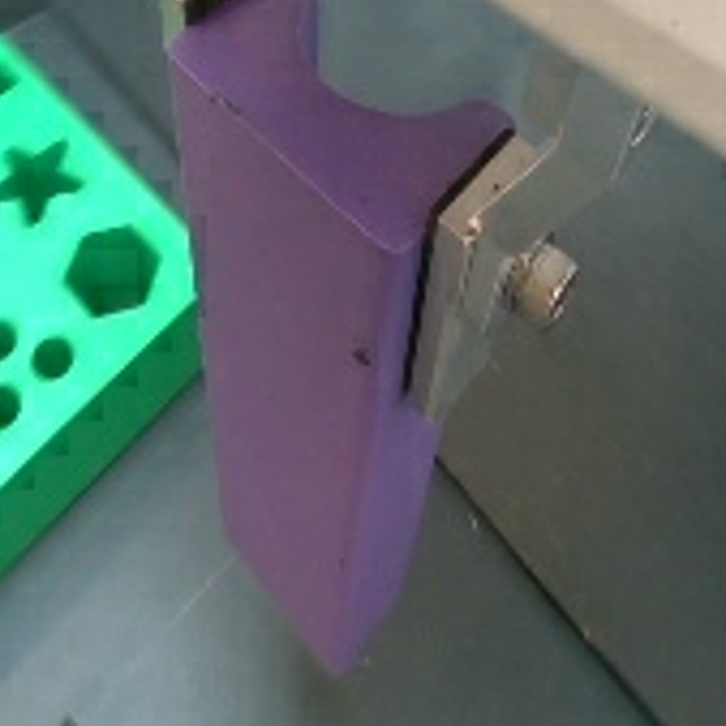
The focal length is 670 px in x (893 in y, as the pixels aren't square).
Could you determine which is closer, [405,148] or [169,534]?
[405,148]

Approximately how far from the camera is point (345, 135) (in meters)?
0.119

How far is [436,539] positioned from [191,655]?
136 millimetres

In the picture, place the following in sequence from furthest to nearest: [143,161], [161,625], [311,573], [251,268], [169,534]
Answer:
[143,161] > [169,534] > [161,625] > [311,573] > [251,268]

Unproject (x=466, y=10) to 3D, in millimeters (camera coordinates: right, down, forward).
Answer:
(55, -143, 372)

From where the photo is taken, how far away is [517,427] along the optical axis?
1.178 feet

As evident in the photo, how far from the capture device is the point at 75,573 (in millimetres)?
330

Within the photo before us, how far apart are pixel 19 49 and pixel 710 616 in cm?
54.2

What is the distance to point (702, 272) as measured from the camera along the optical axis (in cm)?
32.0

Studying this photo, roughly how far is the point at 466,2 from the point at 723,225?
0.156 m

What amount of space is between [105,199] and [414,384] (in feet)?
0.985

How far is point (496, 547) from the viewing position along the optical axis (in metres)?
0.368

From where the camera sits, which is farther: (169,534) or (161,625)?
(169,534)

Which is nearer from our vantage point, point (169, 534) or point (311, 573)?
point (311, 573)

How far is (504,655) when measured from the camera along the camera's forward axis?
0.341m

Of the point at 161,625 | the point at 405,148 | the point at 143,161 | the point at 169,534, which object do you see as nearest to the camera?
the point at 405,148

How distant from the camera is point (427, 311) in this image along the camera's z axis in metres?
0.123

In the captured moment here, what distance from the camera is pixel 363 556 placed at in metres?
0.184

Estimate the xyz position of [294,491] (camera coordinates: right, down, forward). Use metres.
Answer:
(-0.019, 0.027, 0.185)

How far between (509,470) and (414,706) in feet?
0.340

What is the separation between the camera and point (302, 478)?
0.177 m

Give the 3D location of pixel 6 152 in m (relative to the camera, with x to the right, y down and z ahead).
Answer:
(-0.217, -0.096, 0.389)

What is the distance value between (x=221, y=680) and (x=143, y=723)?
39 mm
